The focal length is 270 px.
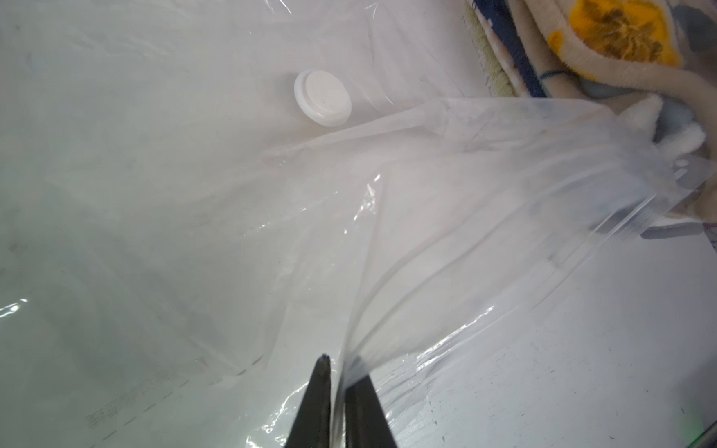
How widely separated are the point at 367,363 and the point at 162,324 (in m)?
0.150

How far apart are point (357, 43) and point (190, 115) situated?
194mm

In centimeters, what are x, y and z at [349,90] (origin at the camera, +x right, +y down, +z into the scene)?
(-1.0, -13.0, 28.0)

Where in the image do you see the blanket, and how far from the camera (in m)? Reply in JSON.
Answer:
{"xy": [616, 31], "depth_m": 0.296}

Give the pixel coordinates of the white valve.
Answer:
(321,96)

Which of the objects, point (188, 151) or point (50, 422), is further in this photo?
point (188, 151)

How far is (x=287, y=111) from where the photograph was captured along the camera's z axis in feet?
0.818

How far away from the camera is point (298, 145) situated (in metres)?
0.244

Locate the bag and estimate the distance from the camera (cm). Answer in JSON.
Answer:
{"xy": [463, 184], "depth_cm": 30.2}

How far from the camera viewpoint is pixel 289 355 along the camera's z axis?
0.659 ft

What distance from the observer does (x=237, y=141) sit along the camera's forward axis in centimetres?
22.7

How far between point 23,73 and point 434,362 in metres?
0.383

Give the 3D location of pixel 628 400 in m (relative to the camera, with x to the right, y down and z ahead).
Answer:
(0.280, 0.171, 0.310)

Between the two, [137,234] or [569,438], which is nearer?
[137,234]

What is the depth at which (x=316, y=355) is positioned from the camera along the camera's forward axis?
0.682ft

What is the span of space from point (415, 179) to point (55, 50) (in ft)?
1.035

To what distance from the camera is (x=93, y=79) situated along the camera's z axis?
0.656ft

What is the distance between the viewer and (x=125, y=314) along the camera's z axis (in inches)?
6.81

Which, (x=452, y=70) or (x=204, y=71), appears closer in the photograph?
(x=204, y=71)

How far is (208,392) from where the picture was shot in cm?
17.9
